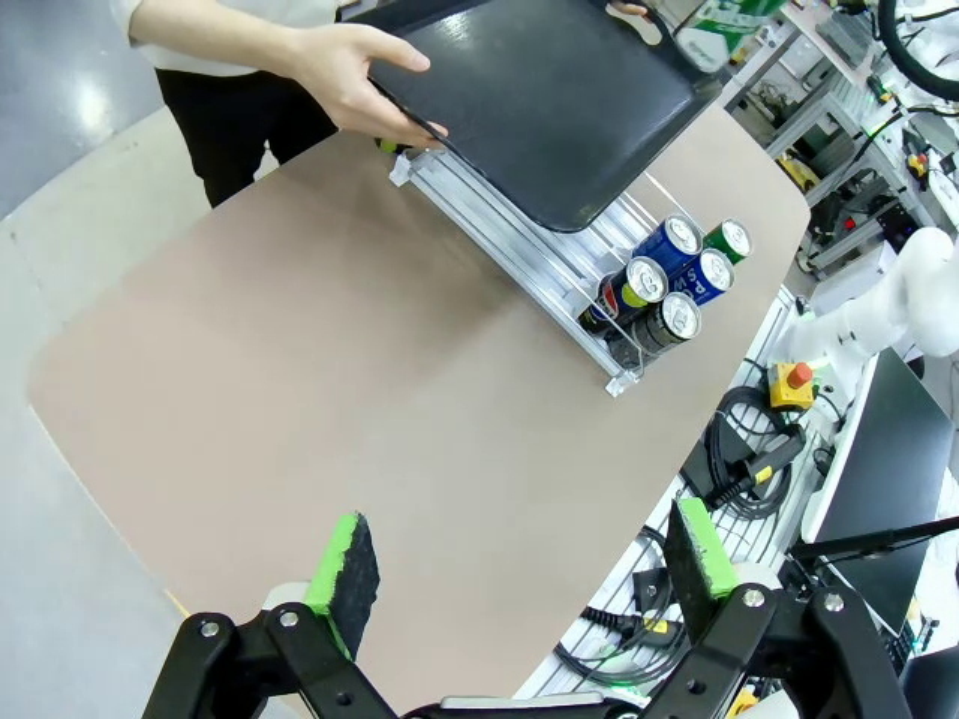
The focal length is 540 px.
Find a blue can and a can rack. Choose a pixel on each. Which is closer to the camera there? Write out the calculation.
Blue can: at (675, 246), depth ≈ 54.5 cm
Can rack: at (561, 270), depth ≈ 65.5 cm
Depths: 54.5 < 65.5
Closer: blue can
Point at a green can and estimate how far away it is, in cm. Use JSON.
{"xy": [730, 238], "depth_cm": 58.0}
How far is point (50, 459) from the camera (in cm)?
108.5
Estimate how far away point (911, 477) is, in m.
0.907
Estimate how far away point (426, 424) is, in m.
0.548
